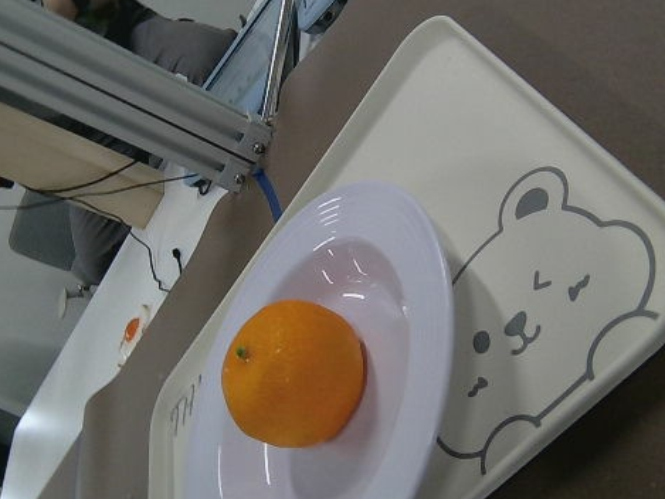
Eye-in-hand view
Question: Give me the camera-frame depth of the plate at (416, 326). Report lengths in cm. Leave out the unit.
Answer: 28.0

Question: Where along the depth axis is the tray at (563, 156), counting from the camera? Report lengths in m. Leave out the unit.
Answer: 0.277

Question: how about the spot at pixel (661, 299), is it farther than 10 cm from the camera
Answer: yes

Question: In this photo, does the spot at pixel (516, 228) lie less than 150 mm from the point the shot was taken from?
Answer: no

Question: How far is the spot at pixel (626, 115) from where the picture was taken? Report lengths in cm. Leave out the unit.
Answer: 26.0

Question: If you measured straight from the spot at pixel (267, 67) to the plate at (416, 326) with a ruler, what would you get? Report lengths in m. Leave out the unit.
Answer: 0.705

